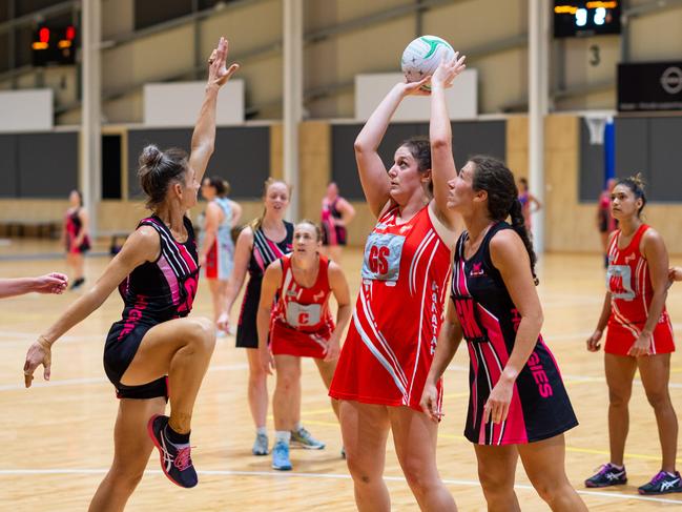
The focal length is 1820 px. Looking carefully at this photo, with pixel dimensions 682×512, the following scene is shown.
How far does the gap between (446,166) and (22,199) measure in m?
50.0

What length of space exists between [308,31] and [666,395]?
3918 cm

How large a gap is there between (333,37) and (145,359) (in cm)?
4183

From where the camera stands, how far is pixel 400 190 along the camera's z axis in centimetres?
828

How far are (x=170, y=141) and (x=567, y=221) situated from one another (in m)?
12.9

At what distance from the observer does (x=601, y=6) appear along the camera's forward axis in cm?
3997

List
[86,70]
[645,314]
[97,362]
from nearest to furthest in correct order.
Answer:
1. [645,314]
2. [97,362]
3. [86,70]

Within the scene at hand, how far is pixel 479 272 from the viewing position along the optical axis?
7.59 metres

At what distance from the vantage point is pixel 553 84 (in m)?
43.8

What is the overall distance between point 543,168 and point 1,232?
70.7 feet

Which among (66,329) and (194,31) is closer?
(66,329)

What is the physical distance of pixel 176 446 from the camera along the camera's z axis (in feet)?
26.3

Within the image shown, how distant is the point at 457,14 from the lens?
151 feet

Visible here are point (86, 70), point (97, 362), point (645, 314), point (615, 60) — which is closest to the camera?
point (645, 314)

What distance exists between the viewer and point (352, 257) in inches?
1695

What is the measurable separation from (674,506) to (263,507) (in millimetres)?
2363

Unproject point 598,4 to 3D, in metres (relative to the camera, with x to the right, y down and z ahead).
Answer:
(5.68, -5.54, 40.11)

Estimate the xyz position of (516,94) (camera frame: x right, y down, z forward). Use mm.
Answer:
(4319, -3983, 44753)

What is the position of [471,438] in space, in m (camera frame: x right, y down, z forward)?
(0.55, 0.77, 7.67)

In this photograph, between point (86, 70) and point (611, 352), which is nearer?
point (611, 352)

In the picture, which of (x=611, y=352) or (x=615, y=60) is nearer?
(x=611, y=352)

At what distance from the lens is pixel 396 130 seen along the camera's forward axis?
1869 inches

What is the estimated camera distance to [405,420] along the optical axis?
8.00 meters
